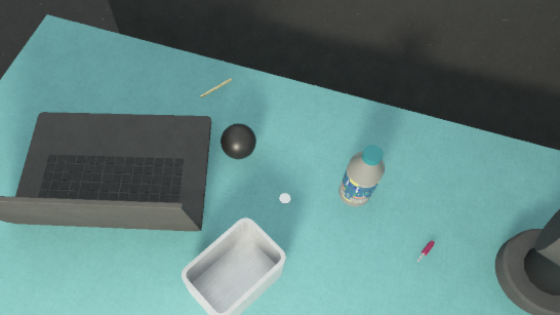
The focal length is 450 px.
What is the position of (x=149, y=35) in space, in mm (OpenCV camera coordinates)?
(-396, -367, 1359)

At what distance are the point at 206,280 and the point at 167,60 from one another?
1.615ft

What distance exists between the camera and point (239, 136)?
0.816 meters

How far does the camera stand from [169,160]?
2.769 ft

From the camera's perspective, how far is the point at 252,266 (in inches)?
30.11

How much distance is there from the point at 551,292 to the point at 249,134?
53.8 cm

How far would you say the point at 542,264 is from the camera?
0.718m

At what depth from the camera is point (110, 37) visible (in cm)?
100.2

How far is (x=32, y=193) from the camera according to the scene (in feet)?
2.610

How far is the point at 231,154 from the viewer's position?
0.828 meters

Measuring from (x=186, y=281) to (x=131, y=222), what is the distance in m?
0.134

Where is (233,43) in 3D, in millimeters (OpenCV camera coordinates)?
(-135, -315, 1282)

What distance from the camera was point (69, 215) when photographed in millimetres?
666
